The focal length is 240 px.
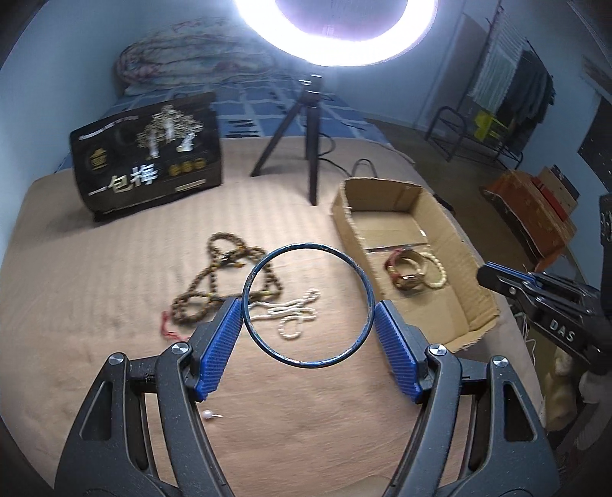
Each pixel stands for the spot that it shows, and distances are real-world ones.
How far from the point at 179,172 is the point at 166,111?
0.095 metres

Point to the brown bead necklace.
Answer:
[226,285]

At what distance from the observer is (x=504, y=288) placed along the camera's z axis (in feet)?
0.473

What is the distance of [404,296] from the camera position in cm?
29.2

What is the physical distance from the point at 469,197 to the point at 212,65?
62.87 inches

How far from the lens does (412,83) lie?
1.455 m

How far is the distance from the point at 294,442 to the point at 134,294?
0.242m

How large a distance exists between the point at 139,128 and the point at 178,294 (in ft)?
0.758

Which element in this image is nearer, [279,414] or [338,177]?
[279,414]

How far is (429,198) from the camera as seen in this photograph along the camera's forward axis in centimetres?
35.7

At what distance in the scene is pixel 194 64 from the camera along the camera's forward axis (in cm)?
68.8

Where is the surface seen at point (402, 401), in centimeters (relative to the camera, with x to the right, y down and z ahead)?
(10.8, 18.1, 20.5)

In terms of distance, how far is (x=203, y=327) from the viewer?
0.087 m

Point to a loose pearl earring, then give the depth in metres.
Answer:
[208, 414], 0.165 metres

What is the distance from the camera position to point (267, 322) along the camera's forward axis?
0.244m

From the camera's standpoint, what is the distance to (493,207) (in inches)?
49.57

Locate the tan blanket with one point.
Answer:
(95,275)

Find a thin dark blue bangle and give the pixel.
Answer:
(308, 306)

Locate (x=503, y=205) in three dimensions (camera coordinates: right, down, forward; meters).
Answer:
(1.337, -0.251, 1.172)

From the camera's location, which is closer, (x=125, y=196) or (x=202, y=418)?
(x=202, y=418)

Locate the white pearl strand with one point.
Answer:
(287, 314)

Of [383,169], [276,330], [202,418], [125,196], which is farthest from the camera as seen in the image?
[383,169]
